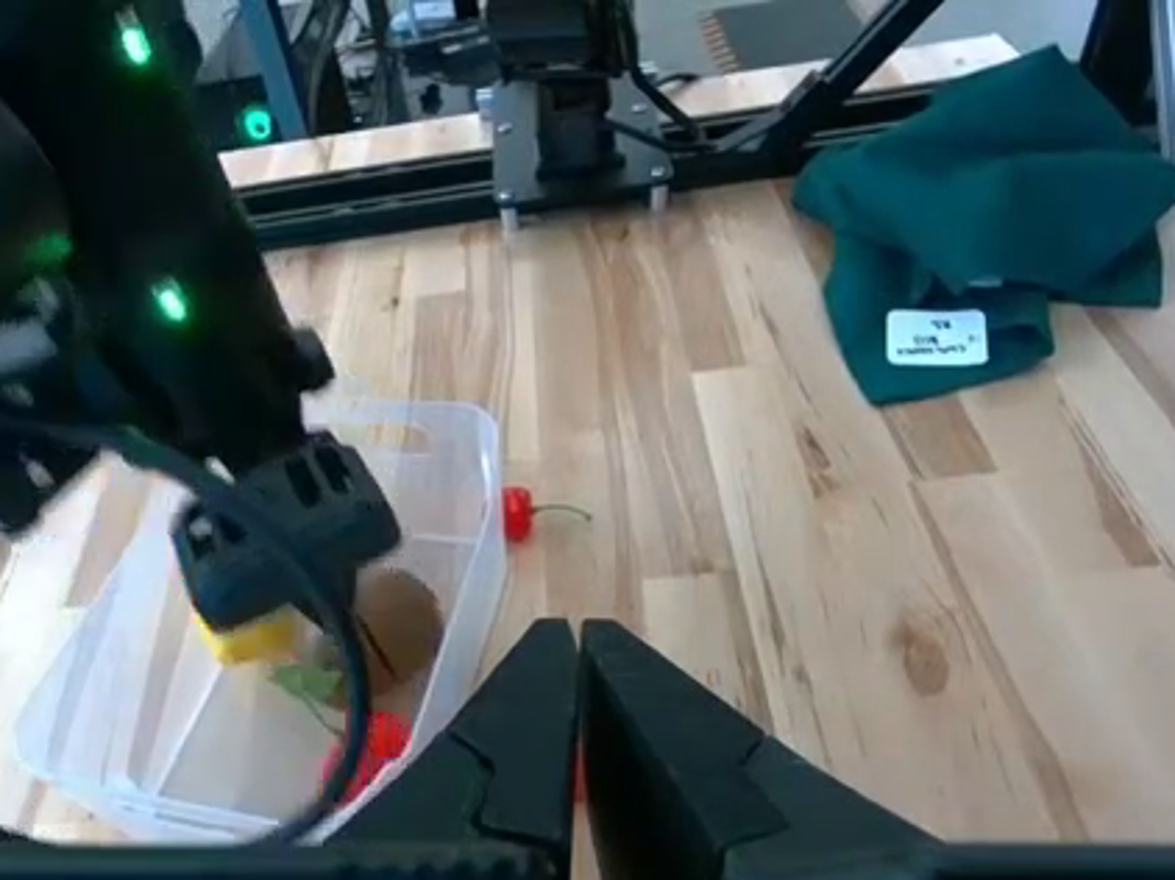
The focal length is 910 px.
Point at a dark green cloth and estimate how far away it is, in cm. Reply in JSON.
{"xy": [992, 207], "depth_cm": 49.8}
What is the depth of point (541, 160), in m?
0.660
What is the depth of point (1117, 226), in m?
0.502
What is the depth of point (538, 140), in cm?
65.7
